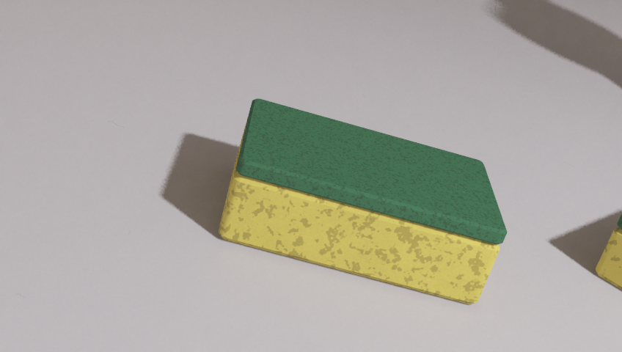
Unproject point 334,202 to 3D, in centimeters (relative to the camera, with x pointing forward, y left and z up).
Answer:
(32.9, -0.8, -0.9)

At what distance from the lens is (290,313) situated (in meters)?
0.307

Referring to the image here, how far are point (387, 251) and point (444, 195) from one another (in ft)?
0.098

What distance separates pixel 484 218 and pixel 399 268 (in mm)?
34

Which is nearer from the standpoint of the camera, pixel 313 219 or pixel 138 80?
pixel 313 219

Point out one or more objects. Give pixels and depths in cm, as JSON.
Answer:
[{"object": "sponge", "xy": [363, 203], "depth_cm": 32.8}]

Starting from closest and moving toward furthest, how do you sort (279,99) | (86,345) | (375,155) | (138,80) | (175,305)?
(86,345) < (175,305) < (375,155) < (138,80) < (279,99)

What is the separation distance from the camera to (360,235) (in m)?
0.333

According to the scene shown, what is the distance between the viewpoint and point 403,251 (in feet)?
1.100

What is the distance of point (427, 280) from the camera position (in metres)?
0.340

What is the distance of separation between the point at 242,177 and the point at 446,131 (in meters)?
0.204

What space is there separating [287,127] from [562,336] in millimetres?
125

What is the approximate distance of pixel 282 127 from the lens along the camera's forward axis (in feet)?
1.174

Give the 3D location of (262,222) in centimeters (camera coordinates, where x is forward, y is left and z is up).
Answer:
(33.2, 1.7, -1.6)

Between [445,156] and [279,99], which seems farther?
[279,99]

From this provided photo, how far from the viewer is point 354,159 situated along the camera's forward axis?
0.351m

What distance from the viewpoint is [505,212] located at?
16.97 inches

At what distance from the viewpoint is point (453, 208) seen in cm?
33.6
